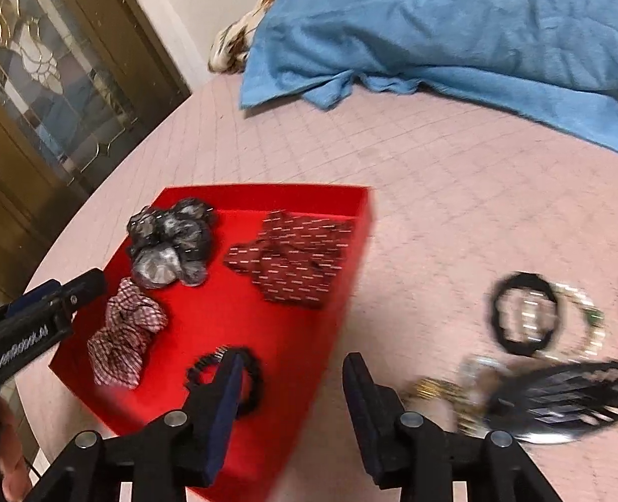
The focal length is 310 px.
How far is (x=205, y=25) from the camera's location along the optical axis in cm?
84.1

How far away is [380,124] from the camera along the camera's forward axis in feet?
1.18

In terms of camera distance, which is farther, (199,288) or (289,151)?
(289,151)

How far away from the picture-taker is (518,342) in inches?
6.13

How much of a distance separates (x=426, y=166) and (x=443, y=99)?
0.571 ft

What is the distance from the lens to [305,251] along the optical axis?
216 mm

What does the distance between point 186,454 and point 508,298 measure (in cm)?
21.0

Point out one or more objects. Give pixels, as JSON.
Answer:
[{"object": "black ring", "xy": [525, 320]}, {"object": "black hair tie", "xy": [246, 378]}]

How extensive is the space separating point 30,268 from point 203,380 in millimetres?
885

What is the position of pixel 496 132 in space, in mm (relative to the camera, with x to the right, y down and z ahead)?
(222, -144, 298)

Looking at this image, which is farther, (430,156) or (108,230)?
(108,230)

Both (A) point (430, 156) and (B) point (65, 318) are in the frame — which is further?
(A) point (430, 156)

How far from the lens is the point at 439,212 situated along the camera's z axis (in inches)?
9.67

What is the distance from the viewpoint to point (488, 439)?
6.1cm

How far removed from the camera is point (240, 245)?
0.23 meters

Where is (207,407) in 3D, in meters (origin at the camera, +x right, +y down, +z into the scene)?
(-0.030, 0.046, 0.079)

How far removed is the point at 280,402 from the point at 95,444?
0.14 m

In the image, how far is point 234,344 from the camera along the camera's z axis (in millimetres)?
210
